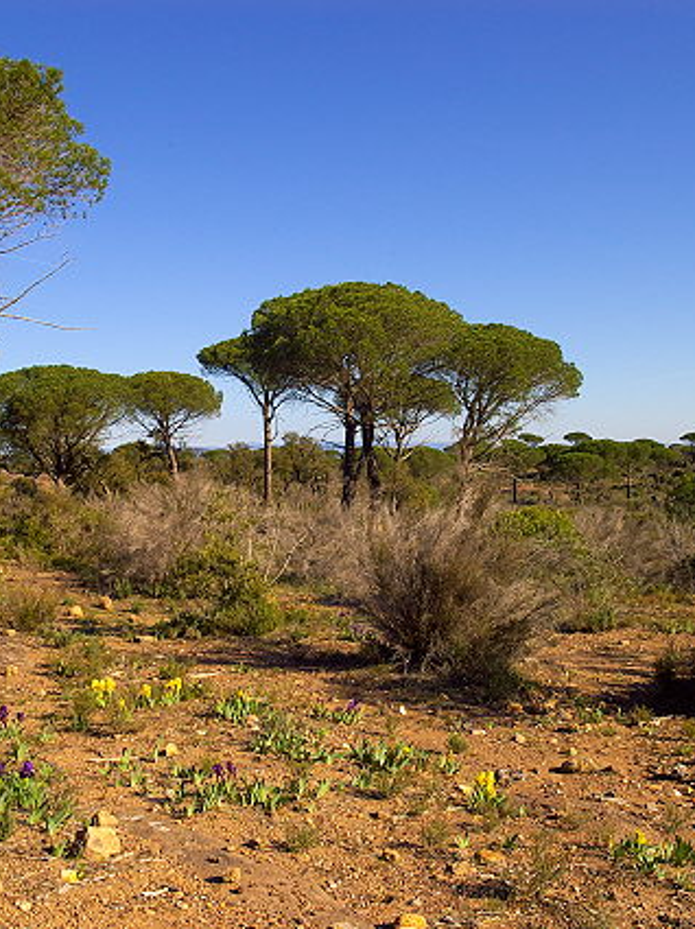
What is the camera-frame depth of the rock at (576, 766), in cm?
599.2
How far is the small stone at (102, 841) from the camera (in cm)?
400.6
